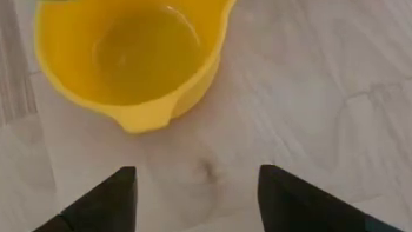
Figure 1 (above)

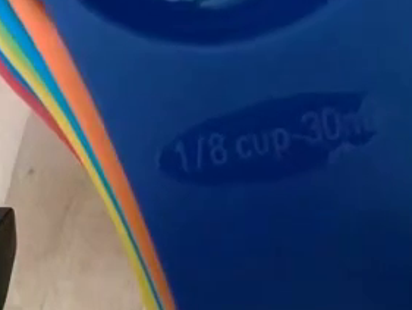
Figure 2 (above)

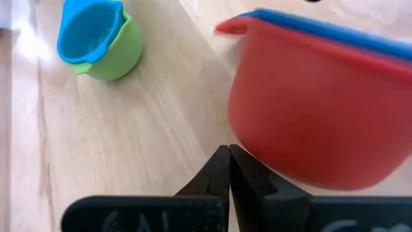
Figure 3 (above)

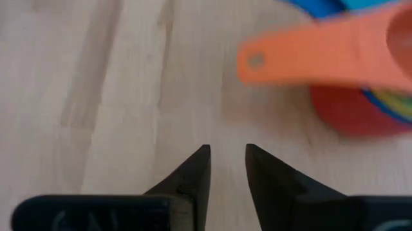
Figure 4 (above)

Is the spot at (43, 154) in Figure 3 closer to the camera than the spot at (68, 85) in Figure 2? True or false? false
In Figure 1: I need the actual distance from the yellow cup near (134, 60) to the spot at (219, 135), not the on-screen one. around 5.5 cm
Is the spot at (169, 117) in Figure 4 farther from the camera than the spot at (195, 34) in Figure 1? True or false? false
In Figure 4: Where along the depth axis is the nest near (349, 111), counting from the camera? around 12.7 cm
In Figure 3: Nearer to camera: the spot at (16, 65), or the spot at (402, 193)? the spot at (402, 193)
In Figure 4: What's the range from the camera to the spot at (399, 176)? around 15.4 cm
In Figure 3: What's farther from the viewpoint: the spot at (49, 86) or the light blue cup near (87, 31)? the spot at (49, 86)
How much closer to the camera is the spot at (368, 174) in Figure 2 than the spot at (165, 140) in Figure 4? 8.7 cm
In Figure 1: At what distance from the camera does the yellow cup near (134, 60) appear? around 18.4 cm
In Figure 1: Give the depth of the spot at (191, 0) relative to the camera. around 17.3 cm
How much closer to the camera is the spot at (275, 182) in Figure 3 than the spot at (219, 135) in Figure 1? 11.2 cm
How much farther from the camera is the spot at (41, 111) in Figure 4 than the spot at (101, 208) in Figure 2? 2.4 cm
